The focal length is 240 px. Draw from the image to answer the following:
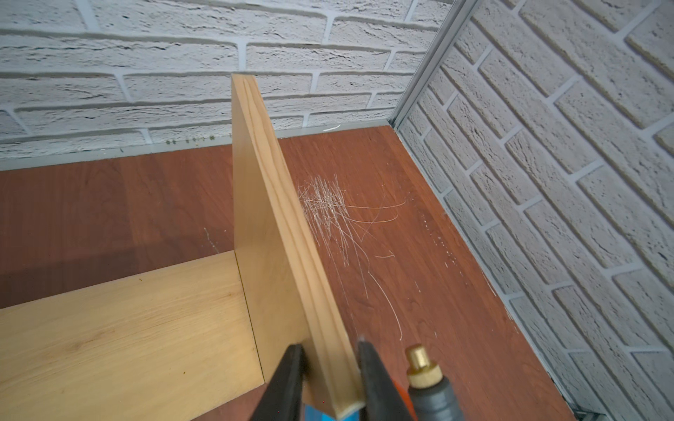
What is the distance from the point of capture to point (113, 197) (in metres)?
0.365

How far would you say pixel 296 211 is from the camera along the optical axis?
0.319 feet

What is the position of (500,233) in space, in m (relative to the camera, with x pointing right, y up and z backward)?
(0.367, -0.032, -0.515)

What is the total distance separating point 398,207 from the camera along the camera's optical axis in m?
0.515

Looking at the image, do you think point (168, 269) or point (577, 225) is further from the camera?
point (577, 225)

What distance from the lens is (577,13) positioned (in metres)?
0.342

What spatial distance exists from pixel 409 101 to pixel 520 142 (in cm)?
27.8

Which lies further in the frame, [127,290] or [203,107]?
[203,107]

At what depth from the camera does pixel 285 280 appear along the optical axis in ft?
0.318

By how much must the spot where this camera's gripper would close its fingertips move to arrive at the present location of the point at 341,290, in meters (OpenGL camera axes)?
(0.016, -0.066, -0.305)

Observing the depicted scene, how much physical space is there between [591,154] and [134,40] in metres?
0.677

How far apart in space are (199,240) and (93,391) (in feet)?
0.650

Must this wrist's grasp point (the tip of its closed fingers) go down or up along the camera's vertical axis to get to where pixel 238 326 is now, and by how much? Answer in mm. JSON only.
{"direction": "down", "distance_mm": 61}

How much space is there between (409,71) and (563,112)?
309 mm

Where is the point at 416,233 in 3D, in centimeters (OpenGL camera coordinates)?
(17.8, -3.2, -50.0)

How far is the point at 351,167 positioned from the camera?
0.525 metres

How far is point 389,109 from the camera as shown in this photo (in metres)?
0.642

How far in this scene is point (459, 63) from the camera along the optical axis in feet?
1.637

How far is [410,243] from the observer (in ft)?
1.588

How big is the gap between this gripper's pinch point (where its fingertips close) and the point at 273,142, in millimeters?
89

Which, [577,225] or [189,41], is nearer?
[189,41]

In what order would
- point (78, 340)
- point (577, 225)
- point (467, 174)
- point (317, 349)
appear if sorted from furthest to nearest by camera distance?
point (467, 174)
point (577, 225)
point (78, 340)
point (317, 349)

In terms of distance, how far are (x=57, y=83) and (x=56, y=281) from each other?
246 mm

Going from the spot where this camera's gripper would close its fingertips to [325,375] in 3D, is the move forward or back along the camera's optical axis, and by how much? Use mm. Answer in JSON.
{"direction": "back", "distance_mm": 22}

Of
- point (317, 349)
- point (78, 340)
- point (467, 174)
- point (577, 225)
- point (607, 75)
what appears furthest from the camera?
point (467, 174)

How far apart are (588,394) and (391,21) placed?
0.757 meters

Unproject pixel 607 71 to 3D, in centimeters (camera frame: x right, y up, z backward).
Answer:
(38.7, 19.3, -33.2)
